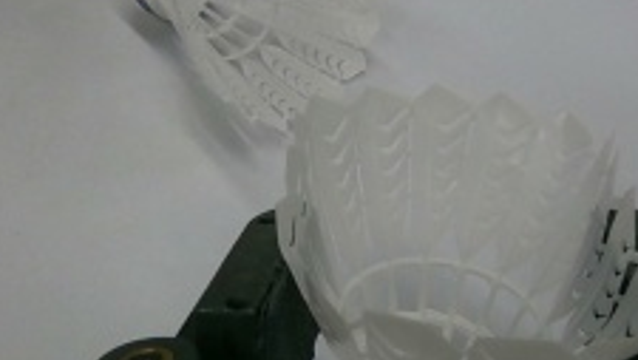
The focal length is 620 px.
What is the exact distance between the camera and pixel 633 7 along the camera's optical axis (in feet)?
0.674

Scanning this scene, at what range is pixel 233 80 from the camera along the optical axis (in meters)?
0.191

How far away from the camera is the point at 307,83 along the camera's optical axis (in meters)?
0.194

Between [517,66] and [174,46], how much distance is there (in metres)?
0.109

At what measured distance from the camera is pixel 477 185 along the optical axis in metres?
0.097

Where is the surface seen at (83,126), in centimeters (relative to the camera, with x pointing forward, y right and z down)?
(18.8, -6.7, -1.5)

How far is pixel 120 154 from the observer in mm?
181

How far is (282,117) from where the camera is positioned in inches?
7.22

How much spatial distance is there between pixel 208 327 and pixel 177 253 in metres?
0.095

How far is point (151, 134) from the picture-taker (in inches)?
7.28

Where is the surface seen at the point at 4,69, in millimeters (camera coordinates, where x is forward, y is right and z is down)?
(203, -95, -33)

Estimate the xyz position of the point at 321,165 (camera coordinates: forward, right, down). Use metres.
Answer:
(0.103, 0.001, -0.002)

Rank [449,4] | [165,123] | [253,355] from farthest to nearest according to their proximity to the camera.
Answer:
[449,4]
[165,123]
[253,355]

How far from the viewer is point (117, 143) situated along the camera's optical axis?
18.4 cm

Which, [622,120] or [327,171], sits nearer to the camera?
[327,171]

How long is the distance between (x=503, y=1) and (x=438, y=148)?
13.2 cm

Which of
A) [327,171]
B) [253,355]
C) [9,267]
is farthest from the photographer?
[9,267]

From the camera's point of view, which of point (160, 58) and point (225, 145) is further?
point (160, 58)

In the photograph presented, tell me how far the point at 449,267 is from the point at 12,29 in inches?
6.94

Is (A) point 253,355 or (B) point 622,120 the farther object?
(B) point 622,120

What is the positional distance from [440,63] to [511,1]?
4.0 centimetres

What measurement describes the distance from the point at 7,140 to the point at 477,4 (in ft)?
0.499

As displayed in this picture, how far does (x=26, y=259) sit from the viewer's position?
164mm
